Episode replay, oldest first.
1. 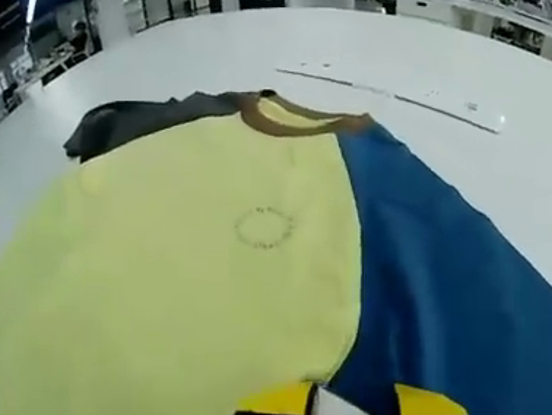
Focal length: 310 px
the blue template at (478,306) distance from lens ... 126 millimeters
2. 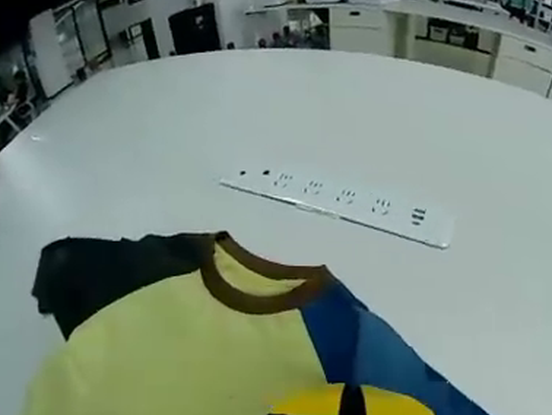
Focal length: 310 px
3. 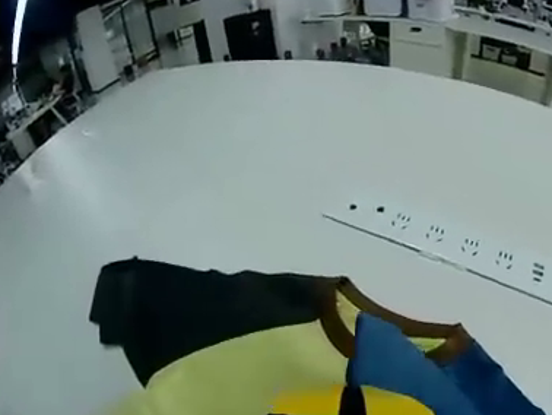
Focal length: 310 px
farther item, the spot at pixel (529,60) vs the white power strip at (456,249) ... the spot at pixel (529,60)
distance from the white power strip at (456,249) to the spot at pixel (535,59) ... 4458 millimeters
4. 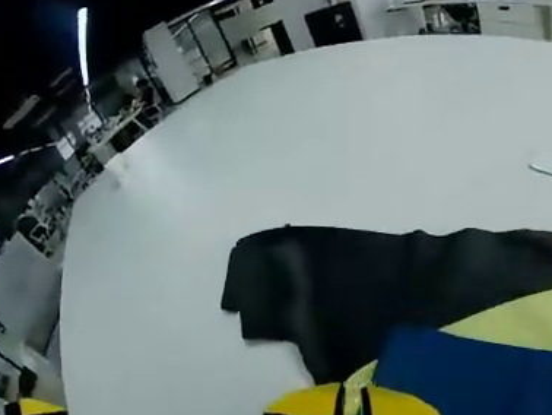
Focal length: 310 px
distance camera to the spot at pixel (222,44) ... 5550 millimeters
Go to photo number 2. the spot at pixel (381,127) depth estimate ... 458 millimeters
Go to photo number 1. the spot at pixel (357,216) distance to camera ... 180 millimeters
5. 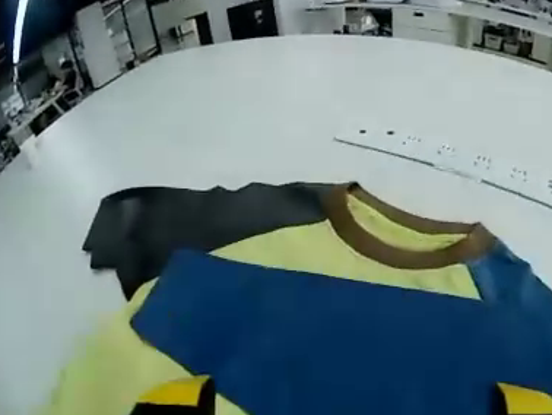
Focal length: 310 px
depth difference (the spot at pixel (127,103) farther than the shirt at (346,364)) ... 654 millimeters
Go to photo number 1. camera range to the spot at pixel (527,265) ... 135 millimeters
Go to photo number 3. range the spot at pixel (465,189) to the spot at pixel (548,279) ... 169 millimeters
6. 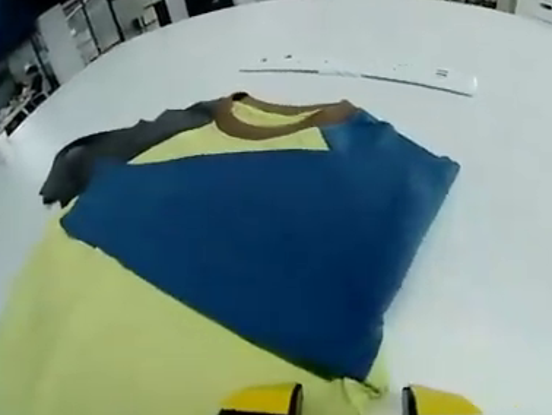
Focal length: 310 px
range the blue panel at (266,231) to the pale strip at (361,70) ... 237 millimeters
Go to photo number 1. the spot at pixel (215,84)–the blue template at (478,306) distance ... 410 millimeters
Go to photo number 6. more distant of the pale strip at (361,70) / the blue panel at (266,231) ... the pale strip
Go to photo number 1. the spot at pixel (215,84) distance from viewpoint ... 410 millimeters
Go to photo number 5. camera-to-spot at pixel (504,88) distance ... 424 millimeters
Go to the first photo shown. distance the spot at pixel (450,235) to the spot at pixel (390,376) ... 94 millimeters
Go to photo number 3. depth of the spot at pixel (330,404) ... 81 millimeters
